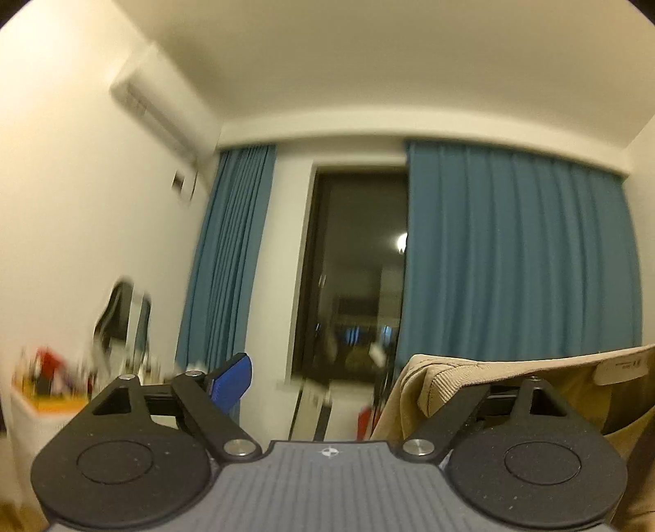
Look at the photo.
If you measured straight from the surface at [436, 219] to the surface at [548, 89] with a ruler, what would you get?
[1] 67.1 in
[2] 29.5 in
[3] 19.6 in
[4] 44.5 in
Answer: [4]
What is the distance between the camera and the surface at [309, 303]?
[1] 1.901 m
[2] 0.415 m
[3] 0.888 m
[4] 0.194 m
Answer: [1]
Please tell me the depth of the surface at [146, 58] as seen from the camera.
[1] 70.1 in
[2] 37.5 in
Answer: [2]
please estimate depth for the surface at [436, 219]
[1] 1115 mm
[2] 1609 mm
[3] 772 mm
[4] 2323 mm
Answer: [2]
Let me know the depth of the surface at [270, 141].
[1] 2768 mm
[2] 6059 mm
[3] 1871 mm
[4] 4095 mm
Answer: [3]
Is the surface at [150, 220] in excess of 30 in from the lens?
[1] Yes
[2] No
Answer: [1]
